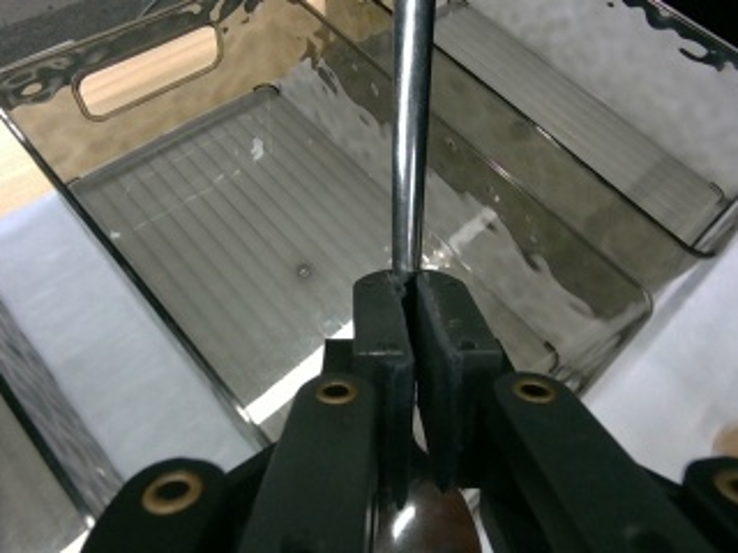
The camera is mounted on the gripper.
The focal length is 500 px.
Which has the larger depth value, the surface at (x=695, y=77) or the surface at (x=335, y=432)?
the surface at (x=695, y=77)
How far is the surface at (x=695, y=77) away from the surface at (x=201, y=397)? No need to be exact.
about 35 centimetres
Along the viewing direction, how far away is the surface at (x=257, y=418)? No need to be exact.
about 23 centimetres
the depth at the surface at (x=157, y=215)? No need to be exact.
about 28 centimetres
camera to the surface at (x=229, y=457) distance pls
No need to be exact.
about 22 centimetres
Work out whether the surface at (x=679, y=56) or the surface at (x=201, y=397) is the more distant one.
the surface at (x=679, y=56)
